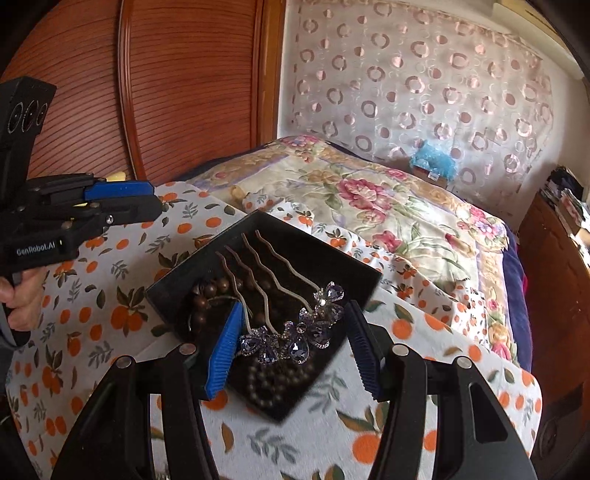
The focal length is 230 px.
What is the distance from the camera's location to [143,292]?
0.197 meters

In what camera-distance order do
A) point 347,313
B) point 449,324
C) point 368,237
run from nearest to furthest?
1. point 347,313
2. point 449,324
3. point 368,237

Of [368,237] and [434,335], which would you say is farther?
[368,237]

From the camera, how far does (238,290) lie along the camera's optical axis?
0.603 ft

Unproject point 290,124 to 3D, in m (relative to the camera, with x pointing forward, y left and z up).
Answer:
(2.001, 0.036, 1.219)

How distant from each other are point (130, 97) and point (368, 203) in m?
1.008

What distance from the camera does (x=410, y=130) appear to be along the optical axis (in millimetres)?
1469

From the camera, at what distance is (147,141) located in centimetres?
66.7

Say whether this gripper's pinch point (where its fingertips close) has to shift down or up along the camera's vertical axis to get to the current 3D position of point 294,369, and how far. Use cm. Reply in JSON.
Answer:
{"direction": "down", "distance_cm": 4.6}

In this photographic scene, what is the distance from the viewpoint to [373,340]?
0.080 meters

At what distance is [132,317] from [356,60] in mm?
2051

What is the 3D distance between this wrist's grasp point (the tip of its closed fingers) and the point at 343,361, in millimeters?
77

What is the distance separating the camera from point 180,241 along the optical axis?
0.254 meters

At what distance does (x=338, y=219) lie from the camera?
767 mm

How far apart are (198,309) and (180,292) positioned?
0.021 meters

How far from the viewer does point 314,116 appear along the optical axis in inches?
71.91

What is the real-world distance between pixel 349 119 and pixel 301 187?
123.3 centimetres

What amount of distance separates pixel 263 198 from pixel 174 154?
0.514 meters

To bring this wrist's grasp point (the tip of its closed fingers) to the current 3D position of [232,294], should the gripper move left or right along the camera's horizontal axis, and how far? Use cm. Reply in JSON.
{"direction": "left", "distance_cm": 5.3}

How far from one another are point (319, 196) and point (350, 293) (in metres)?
0.749

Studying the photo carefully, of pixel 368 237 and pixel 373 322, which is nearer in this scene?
pixel 373 322

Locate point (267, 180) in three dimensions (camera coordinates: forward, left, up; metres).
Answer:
(0.897, 0.110, 0.282)

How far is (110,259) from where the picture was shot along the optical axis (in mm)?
224

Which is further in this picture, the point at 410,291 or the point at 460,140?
the point at 460,140

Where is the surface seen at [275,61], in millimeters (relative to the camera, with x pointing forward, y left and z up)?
(1544, 171, 1708)

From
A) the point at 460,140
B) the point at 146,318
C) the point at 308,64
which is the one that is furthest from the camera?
the point at 308,64

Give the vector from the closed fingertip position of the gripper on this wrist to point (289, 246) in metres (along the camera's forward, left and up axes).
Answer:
(0.069, 0.005, 0.039)
